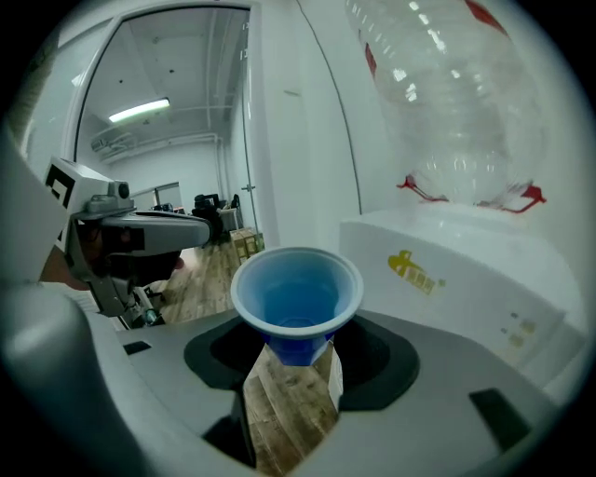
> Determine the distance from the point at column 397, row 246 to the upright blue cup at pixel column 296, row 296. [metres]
Somewhere around 0.108m.
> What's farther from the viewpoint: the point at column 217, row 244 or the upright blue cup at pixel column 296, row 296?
Looks like the point at column 217, row 244.
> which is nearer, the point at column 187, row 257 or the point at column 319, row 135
The point at column 319, row 135 is nearer the lens.
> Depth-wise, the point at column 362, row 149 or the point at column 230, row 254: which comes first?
The nearer one is the point at column 362, row 149.
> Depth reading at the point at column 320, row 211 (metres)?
Somewhere near 0.689m.
